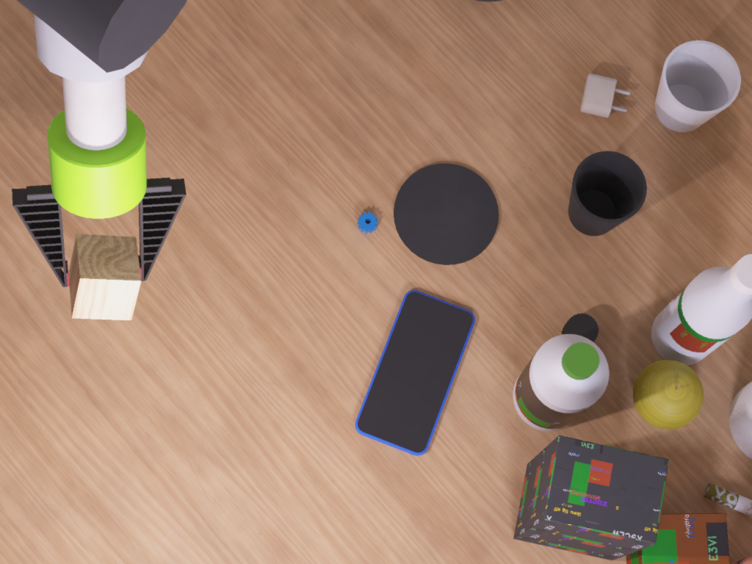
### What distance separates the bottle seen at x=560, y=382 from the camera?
Roughly 1.29 meters.

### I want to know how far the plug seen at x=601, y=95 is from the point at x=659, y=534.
Roughly 0.44 meters.

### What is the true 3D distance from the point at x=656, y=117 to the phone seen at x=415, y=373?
Roughly 0.36 meters.

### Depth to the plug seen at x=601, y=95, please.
Roughly 1.50 meters.

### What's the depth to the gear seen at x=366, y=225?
Roughly 1.45 meters.

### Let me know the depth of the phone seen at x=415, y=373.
Roughly 1.42 meters.

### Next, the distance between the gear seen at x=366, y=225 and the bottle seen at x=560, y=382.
Roughly 0.27 meters.

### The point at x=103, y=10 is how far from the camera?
Roughly 0.92 meters.

